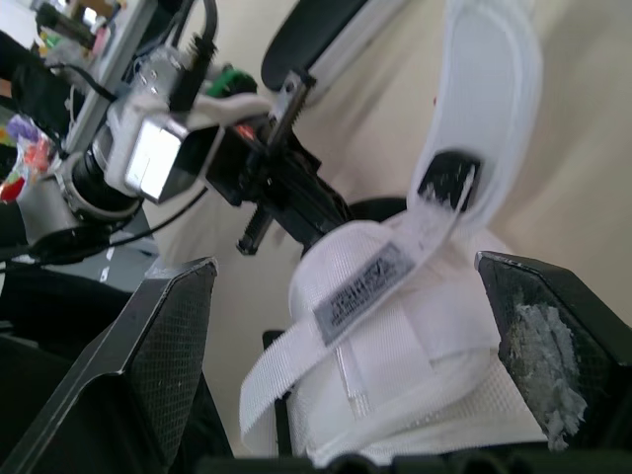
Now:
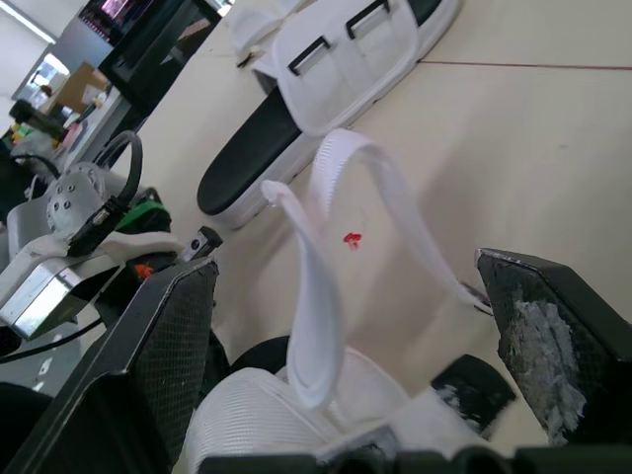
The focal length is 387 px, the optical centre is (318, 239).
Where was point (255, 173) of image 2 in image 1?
[325, 40]
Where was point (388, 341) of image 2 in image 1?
hidden
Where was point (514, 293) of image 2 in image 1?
on the gripper
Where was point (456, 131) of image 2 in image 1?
out of view
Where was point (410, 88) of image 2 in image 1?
out of view
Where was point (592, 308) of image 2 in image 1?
on the gripper
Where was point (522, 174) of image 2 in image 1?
out of view
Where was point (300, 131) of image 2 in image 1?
out of view
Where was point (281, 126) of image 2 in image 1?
out of view
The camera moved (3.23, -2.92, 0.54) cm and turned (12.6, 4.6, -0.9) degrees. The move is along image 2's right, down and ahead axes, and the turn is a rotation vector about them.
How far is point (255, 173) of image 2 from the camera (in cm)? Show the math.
Match in image 1: (325, 40)
Lens distortion: small
With the camera's turn undone = (325, 40) rotated by (-12.6, -4.6, 0.9) degrees = (297, 138)
Parallax in x = 297 - 255 = 42 px
Pixels from centre = 297 - 318 = -21 px
Depth = (focal length * move right - pixels from centre * move ahead) / parallax = (387 * 3.23 - (-21) * 0.54) / 42 = (1250.01 - (-11.34)) / 42 = 1261.35 / 42 = 30.0 cm
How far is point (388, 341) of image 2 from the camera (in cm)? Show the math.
Match in image 1: hidden, so can't triangulate
Depth by eye: about 18.6 cm
